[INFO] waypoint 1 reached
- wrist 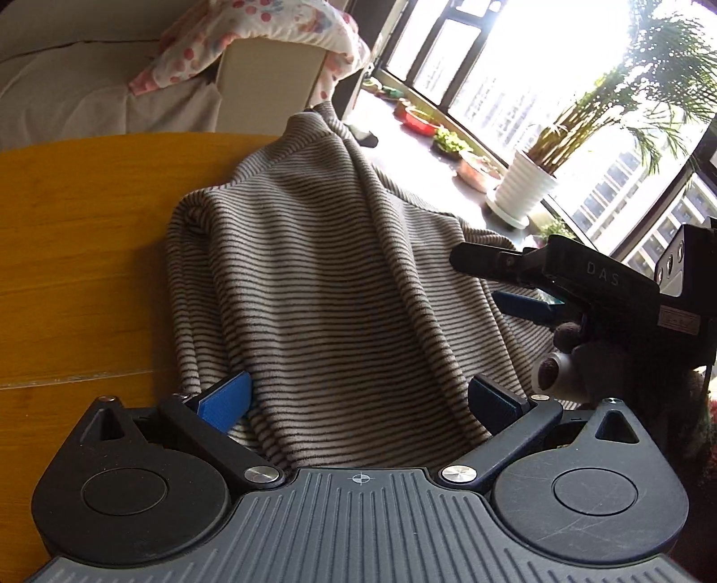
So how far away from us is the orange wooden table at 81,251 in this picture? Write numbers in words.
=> Six inches
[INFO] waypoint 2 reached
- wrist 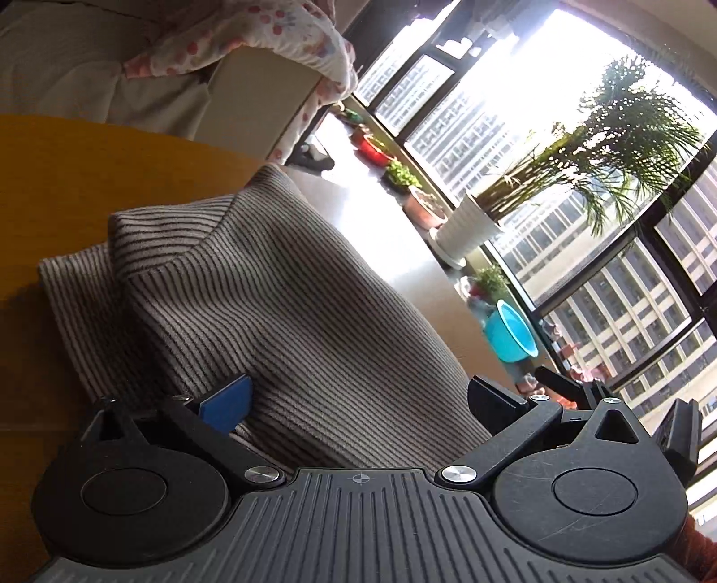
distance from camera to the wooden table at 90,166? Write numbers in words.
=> Seven inches
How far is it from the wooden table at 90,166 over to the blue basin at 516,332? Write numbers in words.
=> Seventy-nine inches
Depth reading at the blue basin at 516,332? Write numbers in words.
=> Seventy-one inches
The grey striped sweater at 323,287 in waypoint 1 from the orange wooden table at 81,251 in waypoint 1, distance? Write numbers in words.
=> Six inches
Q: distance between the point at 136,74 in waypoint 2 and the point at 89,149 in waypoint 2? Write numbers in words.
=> Eighteen inches
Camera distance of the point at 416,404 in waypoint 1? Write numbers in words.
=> Six inches
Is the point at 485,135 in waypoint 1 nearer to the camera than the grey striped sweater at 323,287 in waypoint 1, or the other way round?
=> The grey striped sweater at 323,287 in waypoint 1
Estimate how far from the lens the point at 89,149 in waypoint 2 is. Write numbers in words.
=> Seven inches
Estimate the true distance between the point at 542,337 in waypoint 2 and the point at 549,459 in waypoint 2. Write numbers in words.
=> Eighty-two inches
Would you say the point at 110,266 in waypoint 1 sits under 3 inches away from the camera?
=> No
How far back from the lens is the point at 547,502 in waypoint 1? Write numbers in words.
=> Two inches
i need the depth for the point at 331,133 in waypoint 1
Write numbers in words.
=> Ten inches
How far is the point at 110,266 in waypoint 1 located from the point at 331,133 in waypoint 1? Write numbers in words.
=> Eight inches
